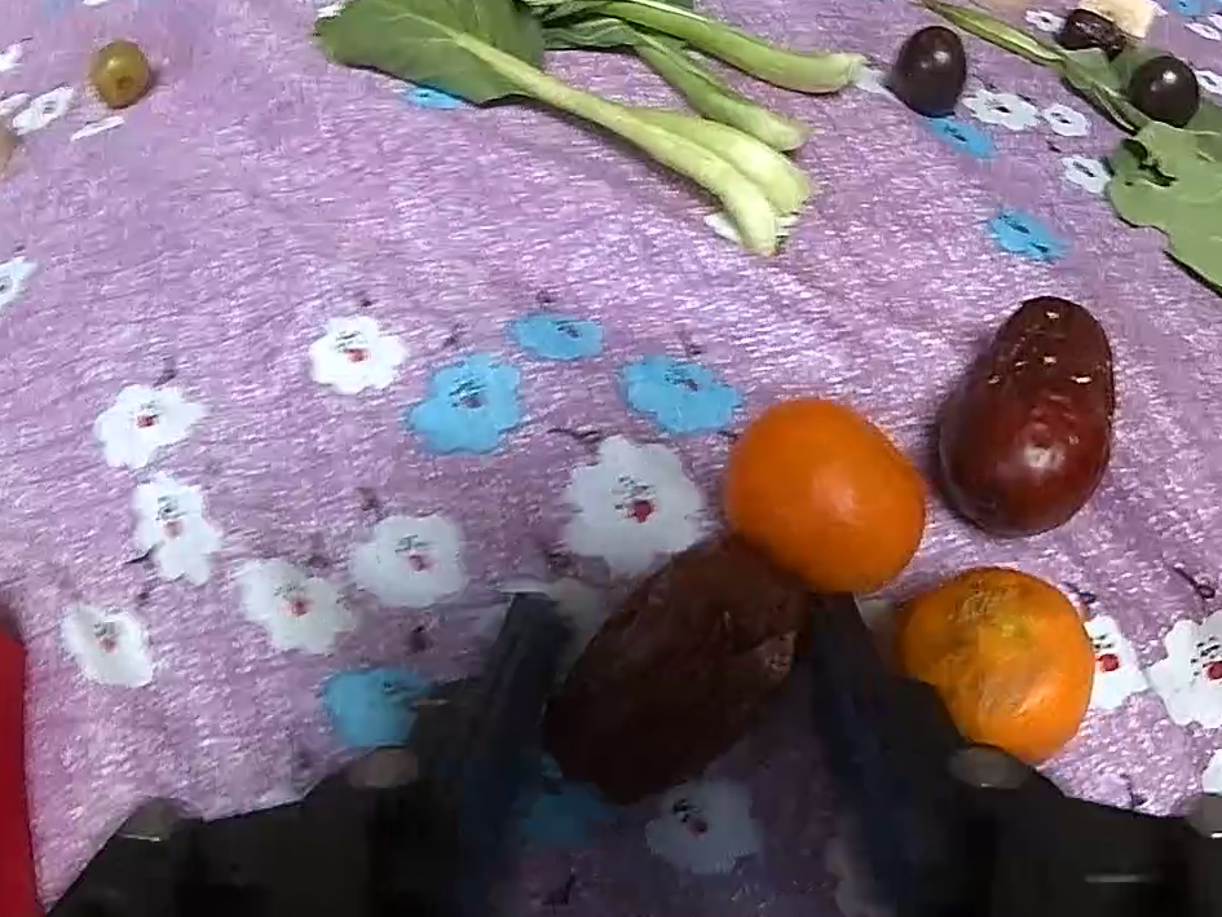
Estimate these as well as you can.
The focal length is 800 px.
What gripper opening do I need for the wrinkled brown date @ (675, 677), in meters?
0.026 m.
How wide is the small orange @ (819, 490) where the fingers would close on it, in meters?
0.033 m.
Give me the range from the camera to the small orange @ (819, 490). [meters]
0.115 m.
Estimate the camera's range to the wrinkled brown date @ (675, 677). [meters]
0.106 m.
